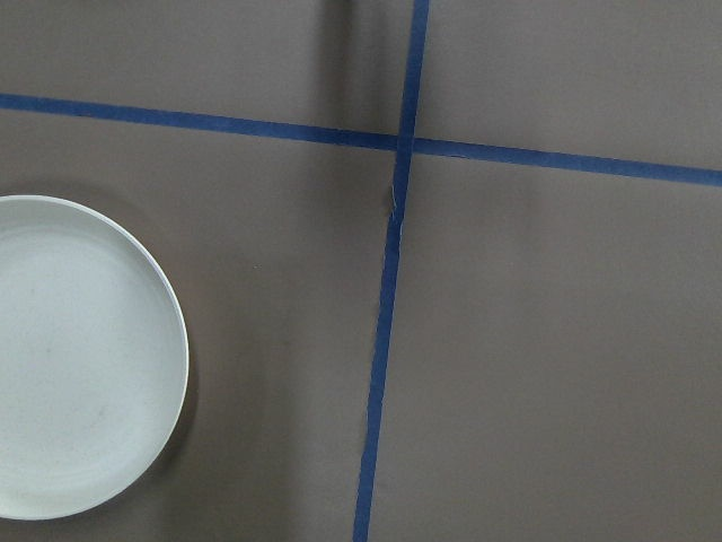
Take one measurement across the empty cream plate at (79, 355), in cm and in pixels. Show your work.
Actual span ≈ 18.7 cm
Opposite edges: (94, 211), (94, 507)
Span in the image = 507 - 211 = 296 px
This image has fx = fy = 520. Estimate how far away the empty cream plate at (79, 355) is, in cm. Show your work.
Distance from the camera = focal length × actual span / span in the image = 520 × 18.7 / 296 = 32.9 cm
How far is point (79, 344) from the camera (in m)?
0.347
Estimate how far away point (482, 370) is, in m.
0.346
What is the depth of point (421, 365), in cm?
34.6
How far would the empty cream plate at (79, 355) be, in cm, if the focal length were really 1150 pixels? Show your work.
Distance from the camera = focal length × actual span / span in the image = 1150 × 18.7 / 296 = 72.7 cm
